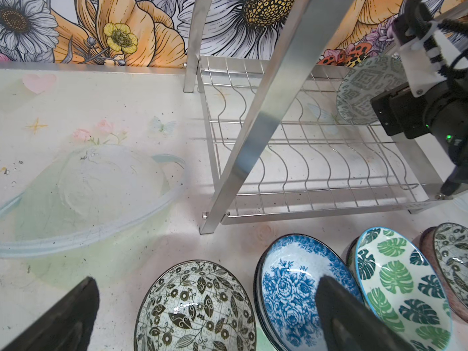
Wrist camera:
To reach the green leaf bowl @ (403,292), the black-and-white leaf-patterned bowl @ (195,330) would have to move horizontally in the image, toward the right.
The way the blue floral bowl @ (298,259) must go, vertically in the frame, to land at the black-and-white leaf-patterned bowl @ (195,330) is down.
From the camera's view, the hand is located, with respect to the blue floral bowl @ (298,259), on the left.
